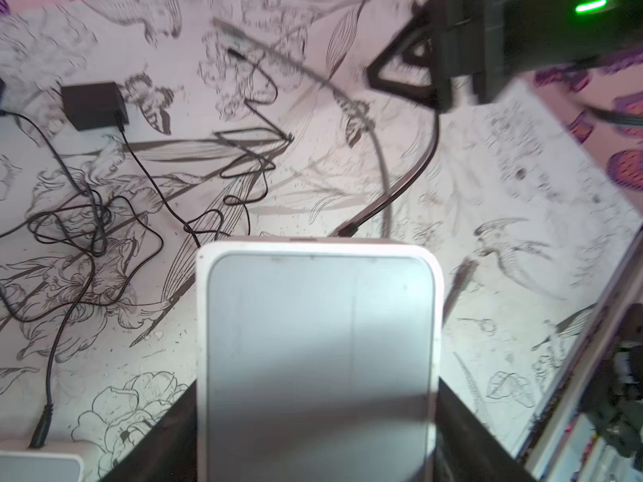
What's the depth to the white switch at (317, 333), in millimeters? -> 73mm.
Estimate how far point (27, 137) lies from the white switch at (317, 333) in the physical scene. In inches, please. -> 14.6in.
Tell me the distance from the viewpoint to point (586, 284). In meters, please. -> 0.407m.
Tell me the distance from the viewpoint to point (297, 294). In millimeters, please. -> 73mm.
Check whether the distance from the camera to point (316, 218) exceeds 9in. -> Yes.
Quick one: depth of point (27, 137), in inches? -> 10.4in.
